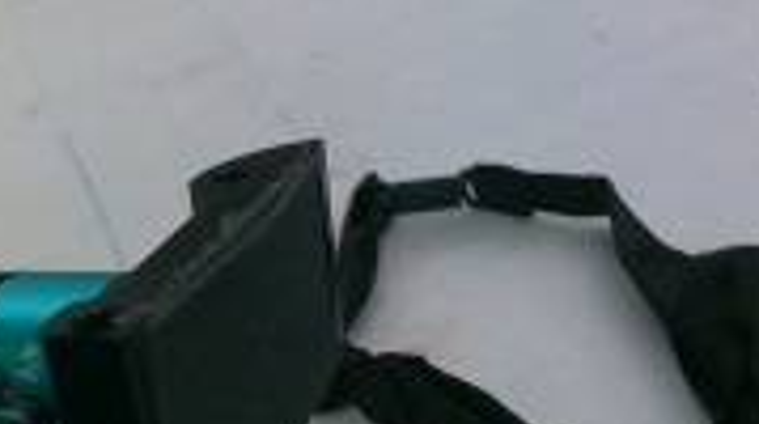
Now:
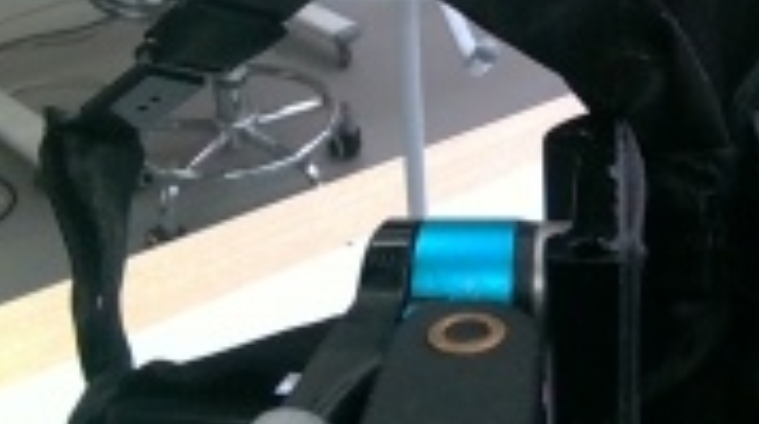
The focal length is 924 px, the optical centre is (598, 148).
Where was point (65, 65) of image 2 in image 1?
out of view
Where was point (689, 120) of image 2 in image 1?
moved
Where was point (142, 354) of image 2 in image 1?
out of view
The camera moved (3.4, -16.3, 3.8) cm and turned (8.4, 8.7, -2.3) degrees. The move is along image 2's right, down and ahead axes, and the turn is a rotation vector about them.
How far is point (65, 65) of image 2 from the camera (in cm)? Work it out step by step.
Same point in image 1: out of view, so can't triangulate
Estimated depth: about 174.0 cm
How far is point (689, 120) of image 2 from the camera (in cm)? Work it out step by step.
Same point in image 1: it moved, so can't triangulate
Estimated depth: about 9.0 cm
